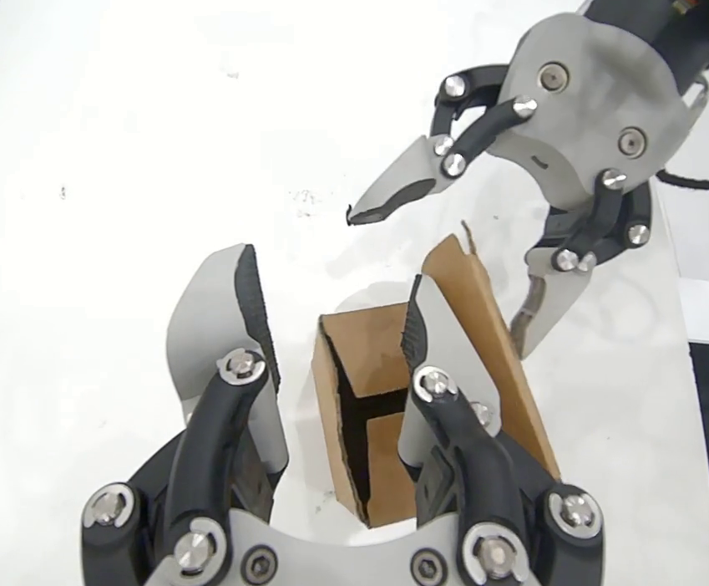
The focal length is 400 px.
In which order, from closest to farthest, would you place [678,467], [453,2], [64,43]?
[678,467]
[64,43]
[453,2]

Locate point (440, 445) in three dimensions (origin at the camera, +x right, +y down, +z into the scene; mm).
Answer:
(17, 30, 80)

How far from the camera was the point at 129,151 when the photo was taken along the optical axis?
0.281 meters

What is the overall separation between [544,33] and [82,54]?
354mm

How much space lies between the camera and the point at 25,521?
192mm

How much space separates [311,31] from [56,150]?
236mm

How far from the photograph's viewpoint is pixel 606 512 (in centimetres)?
23.2

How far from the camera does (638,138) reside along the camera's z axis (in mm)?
149

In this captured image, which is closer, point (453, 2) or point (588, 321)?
point (588, 321)

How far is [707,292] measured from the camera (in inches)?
28.26

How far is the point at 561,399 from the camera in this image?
0.254m

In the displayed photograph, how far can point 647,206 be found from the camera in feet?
0.536

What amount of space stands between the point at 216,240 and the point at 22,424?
6.01 inches

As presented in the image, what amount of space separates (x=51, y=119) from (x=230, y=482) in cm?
33.9

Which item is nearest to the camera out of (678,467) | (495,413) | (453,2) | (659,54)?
(495,413)

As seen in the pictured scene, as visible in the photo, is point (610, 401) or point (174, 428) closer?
point (174, 428)

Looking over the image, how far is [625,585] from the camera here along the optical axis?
21.8 cm

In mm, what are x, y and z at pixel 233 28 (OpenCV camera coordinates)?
(-107, -235, 340)

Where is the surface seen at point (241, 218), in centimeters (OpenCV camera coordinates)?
(-7.8, -5.1, 27.3)

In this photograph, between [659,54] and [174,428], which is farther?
[174,428]

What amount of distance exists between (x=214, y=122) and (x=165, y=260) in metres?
0.120

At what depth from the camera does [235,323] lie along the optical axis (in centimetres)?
8.2

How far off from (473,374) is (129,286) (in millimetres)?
228
